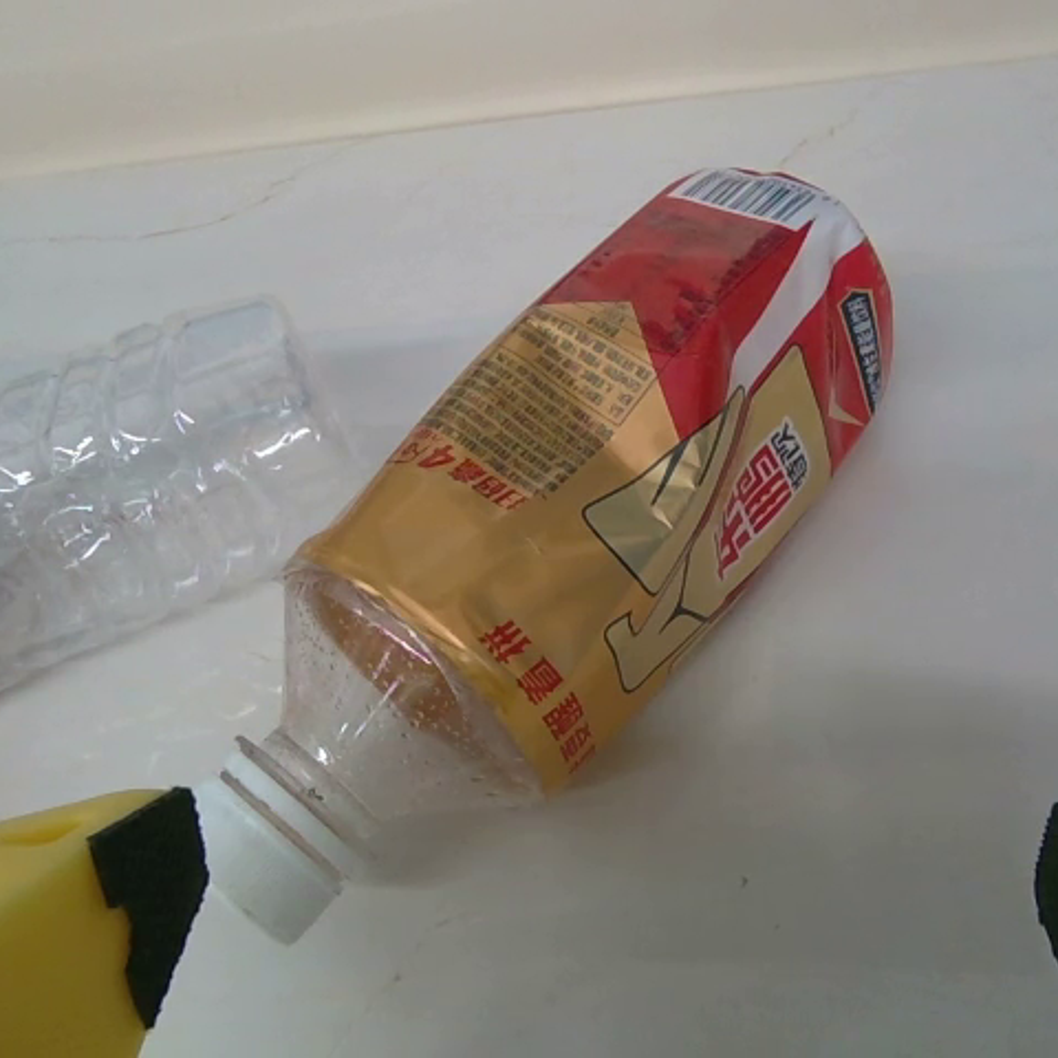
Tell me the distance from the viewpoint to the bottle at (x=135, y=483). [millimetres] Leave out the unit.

195

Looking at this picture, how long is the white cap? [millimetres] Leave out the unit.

28

